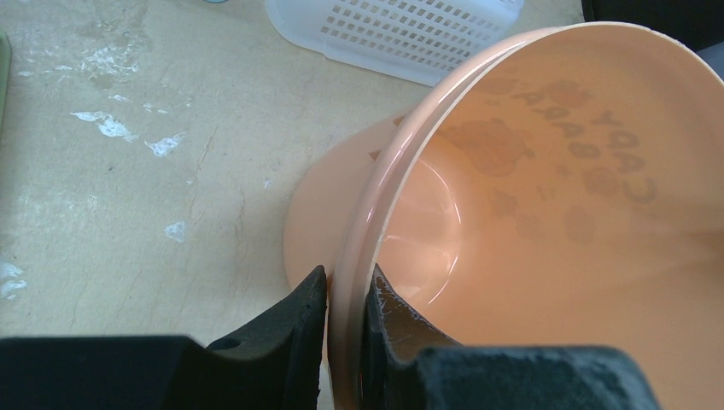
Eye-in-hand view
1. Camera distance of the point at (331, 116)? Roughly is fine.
That's 37 centimeters.
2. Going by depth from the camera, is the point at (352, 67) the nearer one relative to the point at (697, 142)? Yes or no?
No.
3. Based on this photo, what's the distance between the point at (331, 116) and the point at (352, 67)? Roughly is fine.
Looks like 6 centimeters.
